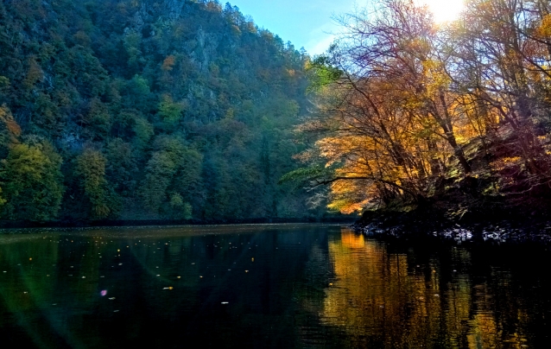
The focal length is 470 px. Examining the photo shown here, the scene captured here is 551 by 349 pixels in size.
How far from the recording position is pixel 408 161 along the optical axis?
81.8 feet

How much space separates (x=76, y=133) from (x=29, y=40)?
18.0 m

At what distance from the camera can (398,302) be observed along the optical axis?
7.45 metres

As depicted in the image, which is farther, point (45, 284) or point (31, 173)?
point (31, 173)

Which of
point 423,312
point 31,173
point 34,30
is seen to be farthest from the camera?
point 34,30

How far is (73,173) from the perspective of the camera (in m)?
64.6

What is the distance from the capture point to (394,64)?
846 inches

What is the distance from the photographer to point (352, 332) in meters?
5.85

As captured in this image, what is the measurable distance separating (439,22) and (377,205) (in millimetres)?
25536

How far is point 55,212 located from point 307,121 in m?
41.7

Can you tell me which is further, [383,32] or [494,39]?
[383,32]

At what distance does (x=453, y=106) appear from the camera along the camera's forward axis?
2122 centimetres

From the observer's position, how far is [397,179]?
24.6m

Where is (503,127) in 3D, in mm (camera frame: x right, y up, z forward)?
(8549, 1768, 17766)

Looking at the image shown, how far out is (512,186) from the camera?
1838 cm

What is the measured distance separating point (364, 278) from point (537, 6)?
10.0 m

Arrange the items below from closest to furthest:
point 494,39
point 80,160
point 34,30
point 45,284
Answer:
1. point 45,284
2. point 494,39
3. point 80,160
4. point 34,30

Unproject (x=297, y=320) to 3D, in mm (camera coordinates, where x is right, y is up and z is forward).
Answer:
(303, -2016, 6512)

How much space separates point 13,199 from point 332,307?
54595mm

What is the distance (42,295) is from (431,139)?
17415 millimetres

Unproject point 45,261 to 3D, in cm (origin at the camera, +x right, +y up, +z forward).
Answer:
(-679, -256, 1395)

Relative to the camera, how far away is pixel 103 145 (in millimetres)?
74188

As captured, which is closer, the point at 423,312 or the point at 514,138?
the point at 423,312
